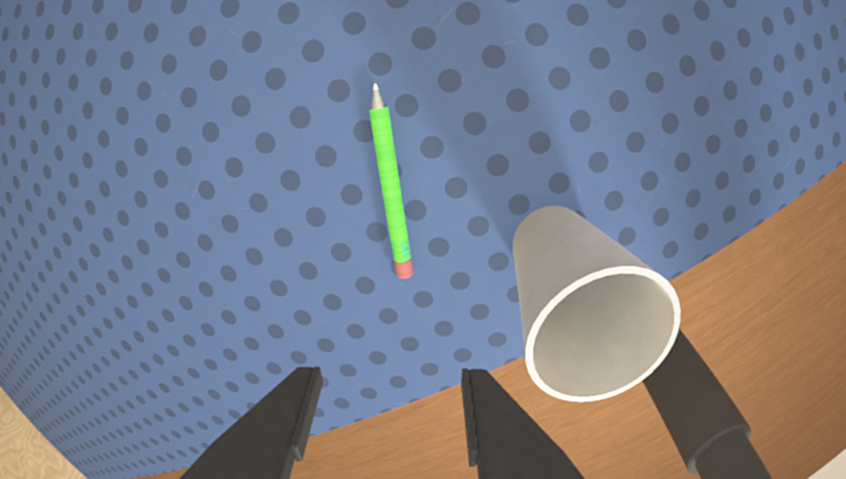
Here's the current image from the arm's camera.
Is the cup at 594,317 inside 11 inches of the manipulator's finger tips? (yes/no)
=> Yes.
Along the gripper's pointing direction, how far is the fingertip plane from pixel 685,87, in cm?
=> 14.6 centimeters.
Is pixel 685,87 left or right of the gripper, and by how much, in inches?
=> Right 7.0 inches.
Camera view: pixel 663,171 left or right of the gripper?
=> Right.
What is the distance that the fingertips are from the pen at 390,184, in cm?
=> 14.2 centimeters.
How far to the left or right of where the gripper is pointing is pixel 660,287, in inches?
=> Right 4.5 inches.
